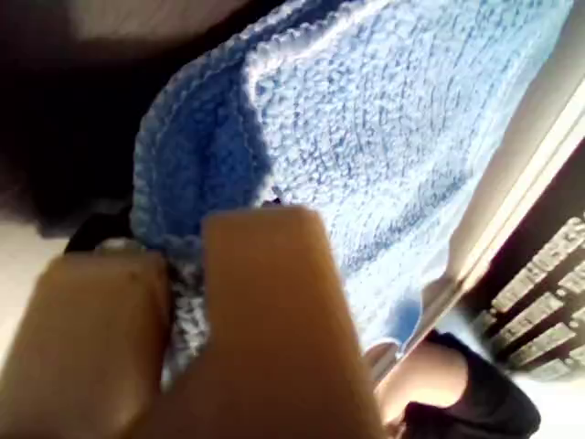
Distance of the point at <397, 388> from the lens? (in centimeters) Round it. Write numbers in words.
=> Seventy-seven centimetres.
